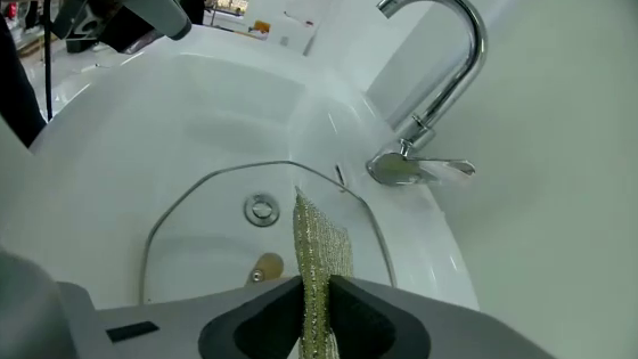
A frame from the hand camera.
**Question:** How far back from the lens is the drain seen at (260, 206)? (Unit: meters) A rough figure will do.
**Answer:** Looks like 0.31 m.

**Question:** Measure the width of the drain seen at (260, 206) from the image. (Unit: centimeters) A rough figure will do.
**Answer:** My estimate is 6 cm.

